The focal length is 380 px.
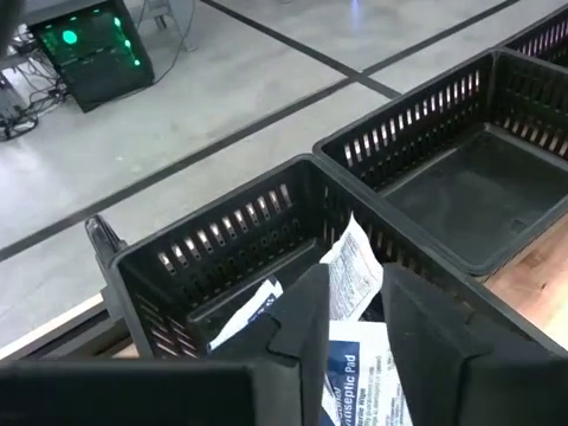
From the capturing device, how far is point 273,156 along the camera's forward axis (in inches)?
62.63

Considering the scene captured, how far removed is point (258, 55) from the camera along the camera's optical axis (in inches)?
92.16

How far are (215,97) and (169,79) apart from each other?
16.84 inches

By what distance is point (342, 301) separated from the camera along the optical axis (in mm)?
156

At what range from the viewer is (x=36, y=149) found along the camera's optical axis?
78.47 inches

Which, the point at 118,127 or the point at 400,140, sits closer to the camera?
the point at 400,140

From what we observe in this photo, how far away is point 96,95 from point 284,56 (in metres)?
1.057

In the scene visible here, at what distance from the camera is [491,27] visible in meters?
2.130

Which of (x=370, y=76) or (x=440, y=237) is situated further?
(x=370, y=76)

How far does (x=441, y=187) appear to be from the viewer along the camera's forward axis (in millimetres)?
238

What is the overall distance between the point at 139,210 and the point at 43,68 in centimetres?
146.3

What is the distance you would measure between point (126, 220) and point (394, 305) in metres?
1.528

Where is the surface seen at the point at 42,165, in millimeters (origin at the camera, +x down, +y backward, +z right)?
(-221, -1878, -1109)

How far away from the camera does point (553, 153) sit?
0.234 meters

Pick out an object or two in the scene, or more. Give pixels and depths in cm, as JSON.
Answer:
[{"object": "packet", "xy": [349, 278], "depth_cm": 15.6}]

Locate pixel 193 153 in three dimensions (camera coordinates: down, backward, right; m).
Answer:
(-0.259, -1.713, -0.387)

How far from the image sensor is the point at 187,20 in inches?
113.12

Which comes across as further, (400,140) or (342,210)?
(400,140)
